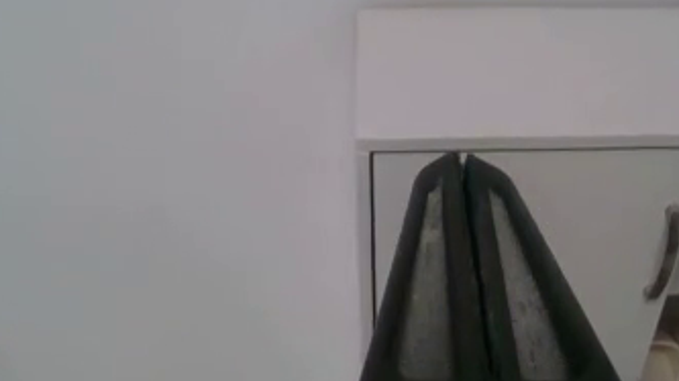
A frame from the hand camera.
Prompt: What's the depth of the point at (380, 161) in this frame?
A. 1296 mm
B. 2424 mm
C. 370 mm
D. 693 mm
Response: C

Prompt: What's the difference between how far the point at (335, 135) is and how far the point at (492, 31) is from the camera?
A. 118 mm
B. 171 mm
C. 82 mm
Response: A

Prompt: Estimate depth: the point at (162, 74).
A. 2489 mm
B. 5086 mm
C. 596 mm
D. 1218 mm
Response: C

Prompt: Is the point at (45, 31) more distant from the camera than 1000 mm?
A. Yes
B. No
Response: B

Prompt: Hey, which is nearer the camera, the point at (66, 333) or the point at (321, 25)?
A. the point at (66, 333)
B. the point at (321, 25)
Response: B

